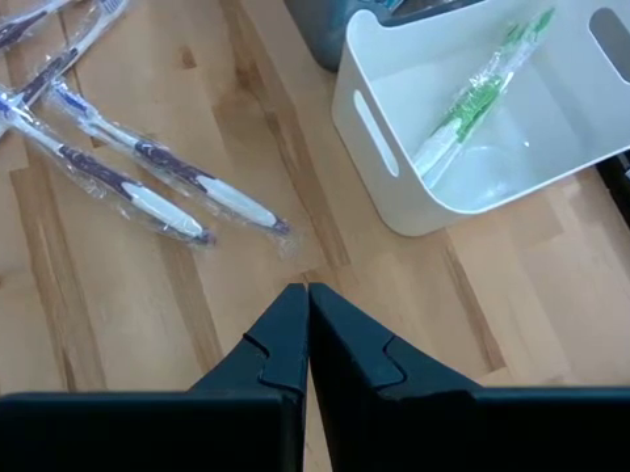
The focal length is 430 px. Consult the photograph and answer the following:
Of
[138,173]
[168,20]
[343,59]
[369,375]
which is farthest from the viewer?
[168,20]

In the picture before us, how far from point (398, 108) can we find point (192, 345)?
22.6 cm

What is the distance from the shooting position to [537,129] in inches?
13.58

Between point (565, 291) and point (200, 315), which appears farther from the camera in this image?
point (565, 291)

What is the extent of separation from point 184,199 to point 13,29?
18.1 cm

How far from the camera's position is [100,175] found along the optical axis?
27.0cm

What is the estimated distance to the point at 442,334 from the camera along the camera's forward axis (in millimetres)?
295

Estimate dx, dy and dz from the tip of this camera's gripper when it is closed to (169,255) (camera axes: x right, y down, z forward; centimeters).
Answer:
(-9.5, -0.5, 16.3)

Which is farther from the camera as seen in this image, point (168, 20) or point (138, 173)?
point (168, 20)

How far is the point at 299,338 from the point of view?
0.244 feet

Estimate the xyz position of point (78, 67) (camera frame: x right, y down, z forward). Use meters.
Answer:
(-0.172, -0.123, 0.292)

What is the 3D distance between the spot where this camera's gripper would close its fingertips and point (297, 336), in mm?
35

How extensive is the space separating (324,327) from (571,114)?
343 millimetres

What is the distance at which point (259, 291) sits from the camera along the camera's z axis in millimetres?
278

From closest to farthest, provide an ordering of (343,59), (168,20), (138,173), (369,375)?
(369,375), (343,59), (138,173), (168,20)

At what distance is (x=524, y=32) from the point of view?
12.73 inches

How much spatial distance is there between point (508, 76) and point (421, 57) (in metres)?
0.064

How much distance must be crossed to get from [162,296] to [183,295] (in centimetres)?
1.3

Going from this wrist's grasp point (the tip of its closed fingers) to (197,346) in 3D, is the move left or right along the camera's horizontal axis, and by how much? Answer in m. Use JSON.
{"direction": "left", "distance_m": 0.074}

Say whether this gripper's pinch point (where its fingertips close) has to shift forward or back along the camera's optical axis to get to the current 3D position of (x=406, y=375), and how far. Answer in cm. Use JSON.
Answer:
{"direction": "back", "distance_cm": 4.6}

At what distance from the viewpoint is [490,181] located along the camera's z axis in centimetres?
32.7

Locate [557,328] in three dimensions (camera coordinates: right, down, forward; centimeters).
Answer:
(16.7, 6.4, 31.2)

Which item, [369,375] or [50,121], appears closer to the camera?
[369,375]

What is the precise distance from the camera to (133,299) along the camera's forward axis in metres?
0.262

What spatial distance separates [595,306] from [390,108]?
0.668 feet

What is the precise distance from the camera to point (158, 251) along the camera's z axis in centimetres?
27.2

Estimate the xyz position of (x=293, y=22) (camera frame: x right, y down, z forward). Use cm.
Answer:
(-1.8, -16.9, 33.6)
